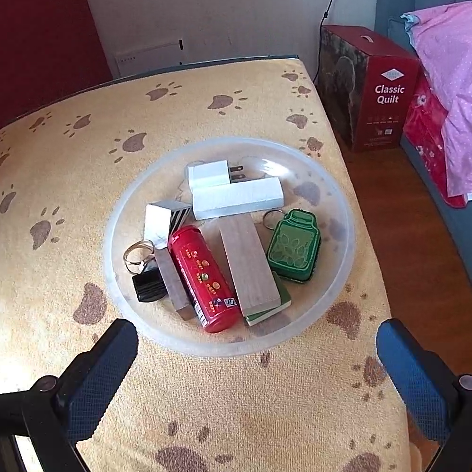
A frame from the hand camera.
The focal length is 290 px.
If the red tube stays put and the green jar-shaped keychain is nudged so they touch, which way is the green jar-shaped keychain nudged, right or left, as the camera sees it?
Left
Suppose someone rolled the red tube directly at the green jar-shaped keychain. Would it head toward the left or right of the photo?
Right
